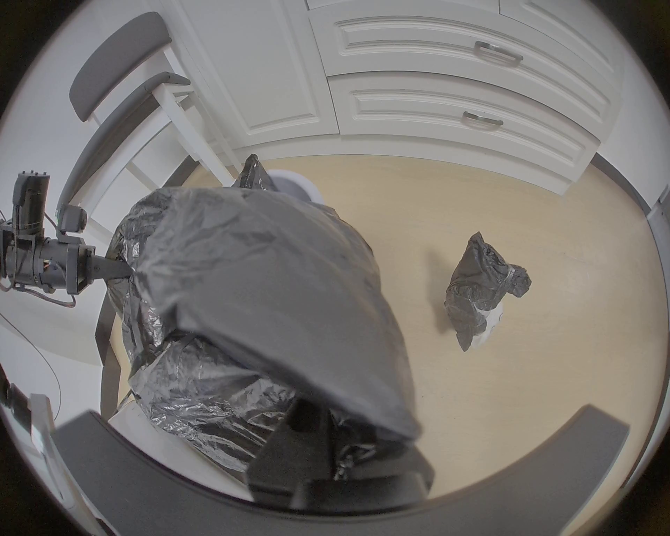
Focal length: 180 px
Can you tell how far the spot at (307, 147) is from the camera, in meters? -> 0.569
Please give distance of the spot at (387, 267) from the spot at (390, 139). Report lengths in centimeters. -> 40.1
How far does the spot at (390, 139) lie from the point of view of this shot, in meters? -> 0.462
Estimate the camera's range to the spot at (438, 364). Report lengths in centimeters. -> 27.1
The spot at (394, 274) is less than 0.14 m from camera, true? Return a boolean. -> false
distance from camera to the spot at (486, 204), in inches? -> 14.9
